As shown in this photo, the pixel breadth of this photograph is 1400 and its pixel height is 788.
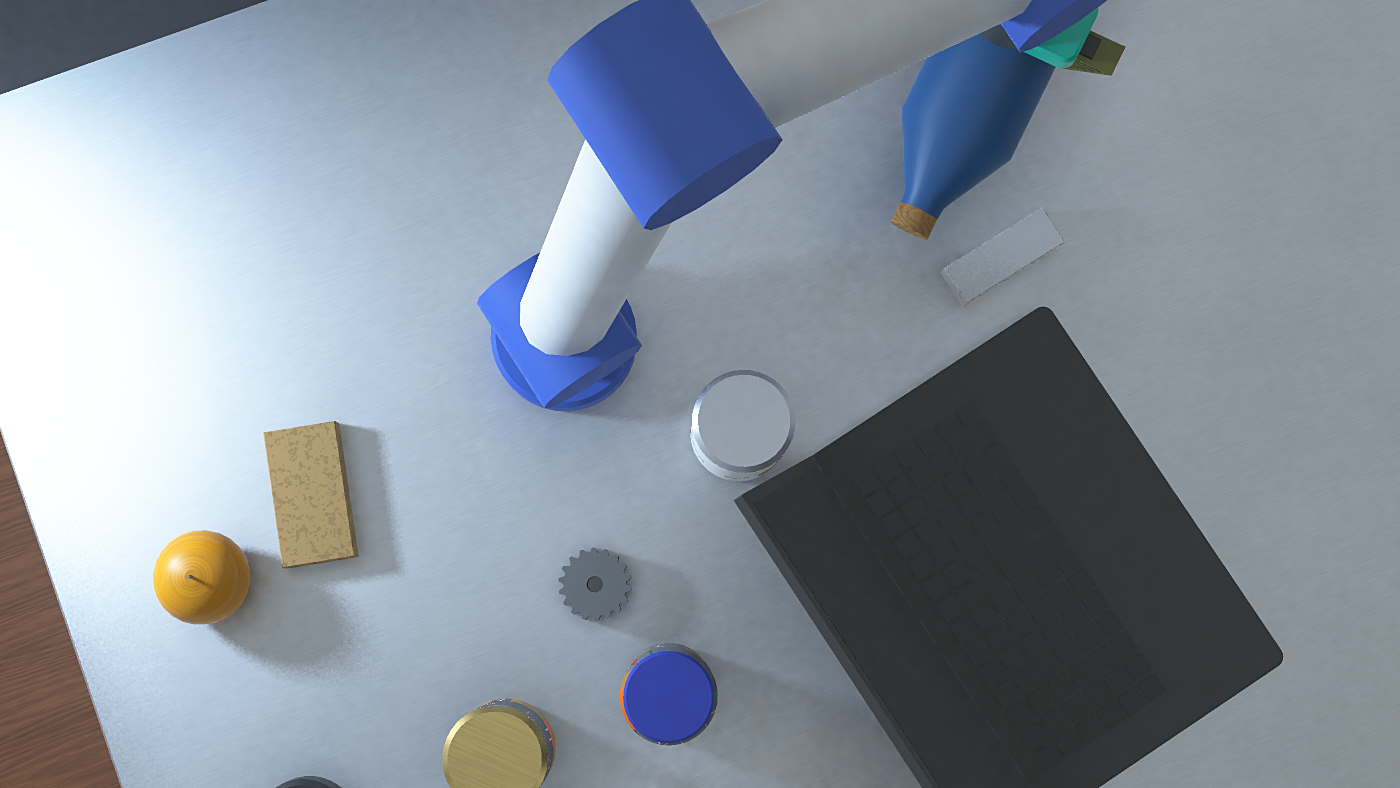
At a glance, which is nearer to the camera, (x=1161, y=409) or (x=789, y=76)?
(x=789, y=76)

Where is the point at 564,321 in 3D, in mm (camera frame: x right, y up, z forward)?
(-89, 48, 1331)

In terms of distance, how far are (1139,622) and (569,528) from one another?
1.436 ft

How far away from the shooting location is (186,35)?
1.571 m

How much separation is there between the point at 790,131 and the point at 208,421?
19.72 inches

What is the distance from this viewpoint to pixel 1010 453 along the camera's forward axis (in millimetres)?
1536

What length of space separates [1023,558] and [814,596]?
0.249 meters

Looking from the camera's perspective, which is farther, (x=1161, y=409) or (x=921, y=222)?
(x=1161, y=409)

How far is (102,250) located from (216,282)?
91 millimetres

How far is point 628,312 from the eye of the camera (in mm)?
1520

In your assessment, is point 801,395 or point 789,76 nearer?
point 789,76

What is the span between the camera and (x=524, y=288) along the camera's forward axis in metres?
1.422

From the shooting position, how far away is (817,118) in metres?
1.573

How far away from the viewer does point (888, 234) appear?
156.4cm

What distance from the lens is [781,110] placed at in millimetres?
1044

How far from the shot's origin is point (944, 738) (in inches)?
55.15

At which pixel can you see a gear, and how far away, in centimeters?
[582, 577], 151.0 centimeters

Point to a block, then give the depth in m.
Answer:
(1002, 257), 1.539 m

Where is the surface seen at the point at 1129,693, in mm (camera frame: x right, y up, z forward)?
(324, -226, 1518)
